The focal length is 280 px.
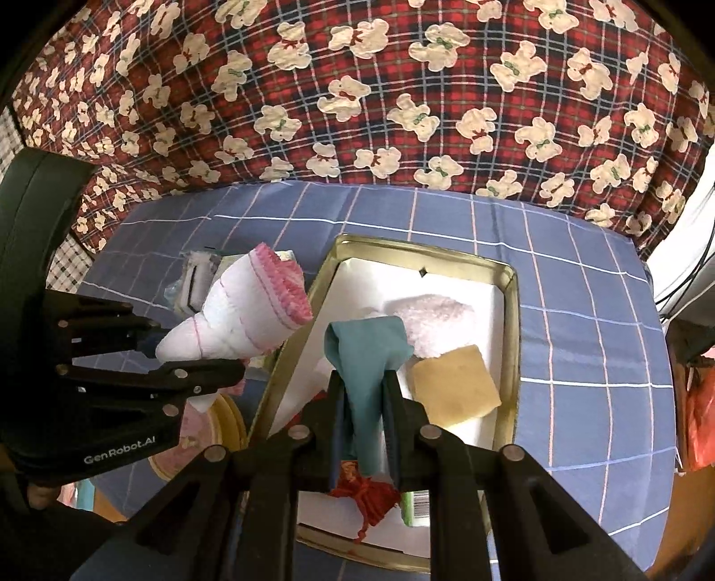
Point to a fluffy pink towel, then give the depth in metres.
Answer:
(440,322), 0.215 metres

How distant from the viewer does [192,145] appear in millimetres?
360

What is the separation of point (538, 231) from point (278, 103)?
0.428 m

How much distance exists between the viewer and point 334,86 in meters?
0.276

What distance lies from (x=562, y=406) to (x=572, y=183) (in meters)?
0.343

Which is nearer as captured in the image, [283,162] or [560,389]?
[560,389]

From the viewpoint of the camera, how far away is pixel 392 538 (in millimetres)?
169

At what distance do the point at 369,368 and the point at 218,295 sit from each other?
89mm

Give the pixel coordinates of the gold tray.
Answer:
[510,322]

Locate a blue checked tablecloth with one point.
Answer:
(581, 340)

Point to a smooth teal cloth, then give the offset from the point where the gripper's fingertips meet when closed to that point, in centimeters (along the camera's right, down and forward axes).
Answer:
[364, 358], offset (0.1, -1.5, -1.5)

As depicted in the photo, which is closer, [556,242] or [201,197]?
[556,242]

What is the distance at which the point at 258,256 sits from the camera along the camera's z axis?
13.3 cm

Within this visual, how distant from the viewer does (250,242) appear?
373 millimetres

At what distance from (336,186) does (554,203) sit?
37.7cm

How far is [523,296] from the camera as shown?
0.291m

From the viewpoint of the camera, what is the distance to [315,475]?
0.064 meters

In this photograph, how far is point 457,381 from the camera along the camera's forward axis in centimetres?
20.0

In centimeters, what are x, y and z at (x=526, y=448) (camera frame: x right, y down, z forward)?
(15.8, 13.5, 20.2)

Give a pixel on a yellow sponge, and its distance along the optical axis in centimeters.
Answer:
[454,387], 19.8 centimeters

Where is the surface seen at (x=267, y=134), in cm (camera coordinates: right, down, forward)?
(-14.6, -27.2, 35.1)

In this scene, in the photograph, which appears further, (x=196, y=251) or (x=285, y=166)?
(x=285, y=166)
